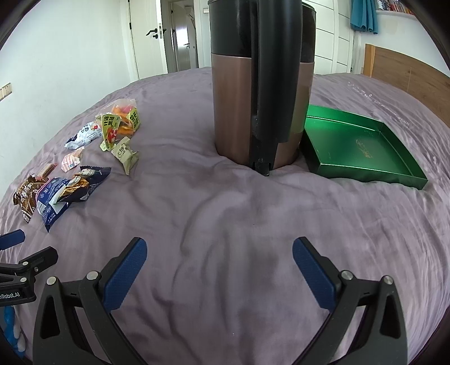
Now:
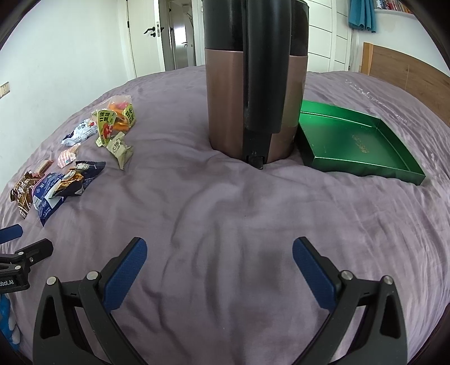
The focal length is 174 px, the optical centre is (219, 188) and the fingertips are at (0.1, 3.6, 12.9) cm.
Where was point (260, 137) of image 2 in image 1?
[267, 144]
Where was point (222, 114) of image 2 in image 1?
[229, 120]
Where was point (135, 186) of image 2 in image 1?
[142, 193]
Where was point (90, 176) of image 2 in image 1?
[96, 182]
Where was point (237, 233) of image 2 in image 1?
[246, 242]
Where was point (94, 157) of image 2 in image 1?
[99, 161]
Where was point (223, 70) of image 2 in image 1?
[230, 76]
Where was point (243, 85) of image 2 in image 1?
[251, 92]
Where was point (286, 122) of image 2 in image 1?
[293, 130]
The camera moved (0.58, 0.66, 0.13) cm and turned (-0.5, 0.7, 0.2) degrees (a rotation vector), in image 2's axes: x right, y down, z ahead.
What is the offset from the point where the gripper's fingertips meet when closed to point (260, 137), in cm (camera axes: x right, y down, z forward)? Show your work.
Match in image 1: (267, 144)
Lens distortion: small
Corrected for the turn = (267, 144) rotated by (0.5, -0.7, -0.2) degrees = (265, 142)
Shift in x = 265 - 260 = 5 px, too small to triangulate
Depth by eye ≈ 19.9 cm
Right of the camera ≈ 4.9 cm
Down from the camera ≈ -6.2 cm
From the fingertips = (right, down, depth) - fingertips = (4.9, -6.2, 19.9) - (0.1, 3.6, 12.9) = (4.8, -9.8, 7.0) cm
Between the fingers? no
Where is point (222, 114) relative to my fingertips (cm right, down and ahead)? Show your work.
Match in image 1: (229, 120)
Lens distortion: small
Corrected for the turn = (229, 120) rotated by (0.5, -0.7, -0.2) degrees = (227, 118)
Shift in x = 227 - 222 = 5 px, too small to triangulate
Depth by eye ≈ 20.3 cm
Right of the camera ≈ 0.3 cm
Down from the camera ≈ -9.3 cm
From the fingertips = (right, down, depth) - fingertips = (0.3, -9.3, 20.3) - (0.1, 3.6, 12.9) = (0.2, -12.9, 7.4) cm
Between the fingers? no
